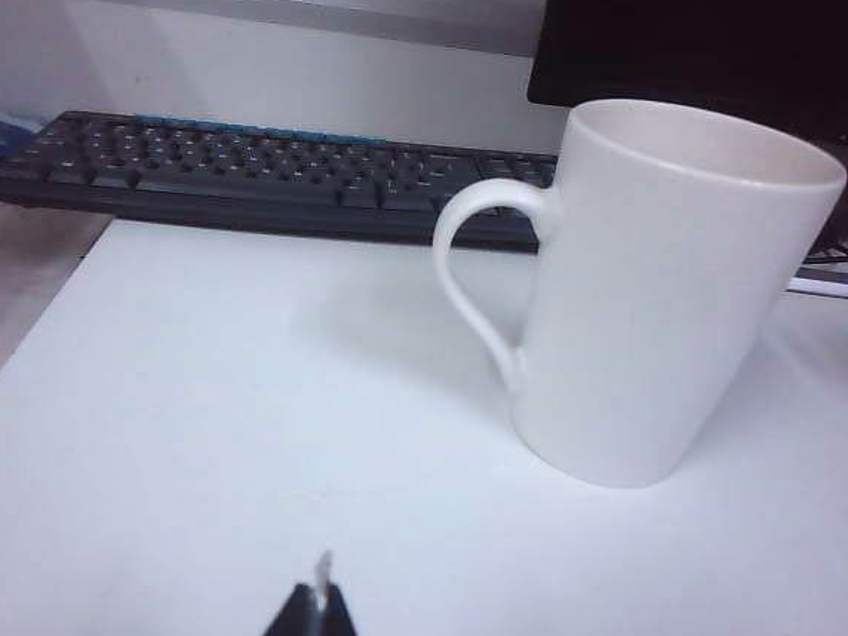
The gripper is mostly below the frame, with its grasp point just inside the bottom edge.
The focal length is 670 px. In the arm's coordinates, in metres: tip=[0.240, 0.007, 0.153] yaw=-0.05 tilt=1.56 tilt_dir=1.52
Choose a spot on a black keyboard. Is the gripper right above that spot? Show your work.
Black keyboard: at (255, 174)
Where the gripper would land: below the picture
Error right in the picture ≈ -0.070 m
Error up in the picture ≈ 0.346 m
Picture right, in the arm's axes = (cos(yaw), sin(yaw)) = (cos(-0.05), sin(-0.05)) = (0.999, -0.050)
Picture up, in the arm's axes = (-sin(yaw), cos(yaw)) = (0.050, 0.999)
Move = error right × picture right + error up × picture up = -0.070 × (0.999, -0.050) + 0.346 × (0.050, 0.999) = (-0.053, 0.349) m
New position = tip + move = (0.240, 0.007) + (-0.053, 0.349) = (0.187, 0.356) m
Distance to move = √((-0.053)² + 0.349²) = 0.353 m
Lined up (within 0.02 m)? 0.353 ≥ 0.02, so no
